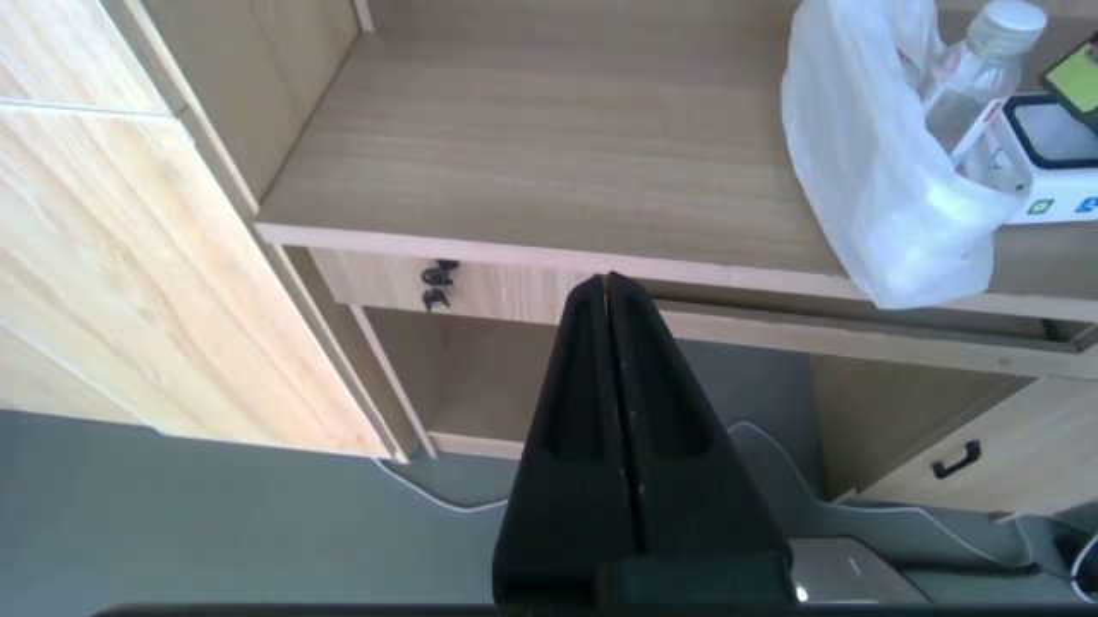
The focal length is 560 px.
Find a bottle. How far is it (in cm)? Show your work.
Pixel: (973, 77)
Edges: (947, 49), (1007, 95)
Span in pixels = √((1007 − 947)² + (95 − 49)²) = 76 px
True span ≈ 5.3 cm
Distance = focal length × true span ÷ span in pixels = 560 × 5.3 ÷ 76 = 39.1 cm
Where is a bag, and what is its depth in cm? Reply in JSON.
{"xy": [910, 216], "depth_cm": 39.6}
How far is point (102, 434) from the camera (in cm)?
112.8
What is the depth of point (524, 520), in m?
0.069
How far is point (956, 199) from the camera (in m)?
0.376
